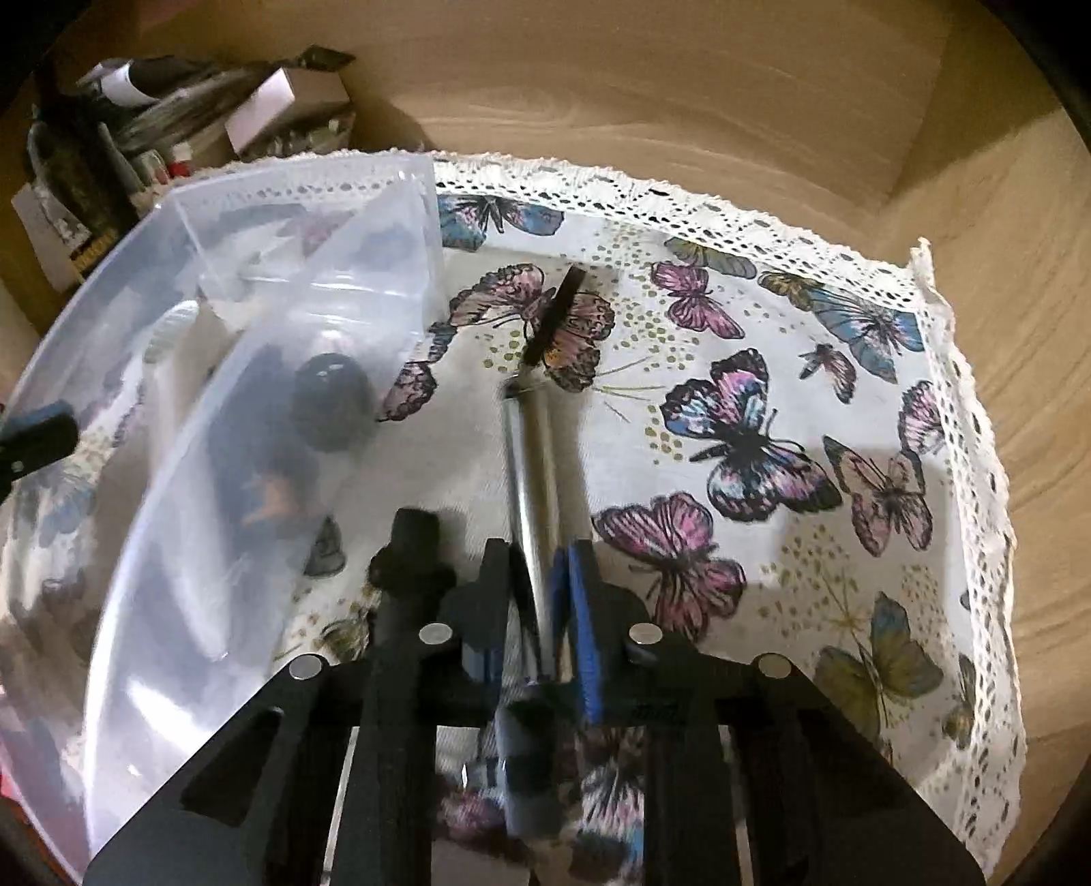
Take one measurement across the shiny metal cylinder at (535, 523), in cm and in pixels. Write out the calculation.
Actual size: about 1.4 cm
Edges: (511, 525), (559, 522)
Apparent size = sqrt((559 - 511)^2 + (525 - 522)^2) = 48 px
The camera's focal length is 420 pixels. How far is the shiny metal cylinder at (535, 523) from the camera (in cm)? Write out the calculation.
Distance from the camera = focal length * actual size / apparent size = 420 * 1.4 / 48 = 12.2 cm
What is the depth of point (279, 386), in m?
0.089
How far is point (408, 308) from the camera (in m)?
0.156
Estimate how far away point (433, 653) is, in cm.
7.2
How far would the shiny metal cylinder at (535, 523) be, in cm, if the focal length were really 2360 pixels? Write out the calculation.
Distance from the camera = focal length * actual size / apparent size = 2360 * 1.4 / 48 = 68.8 cm
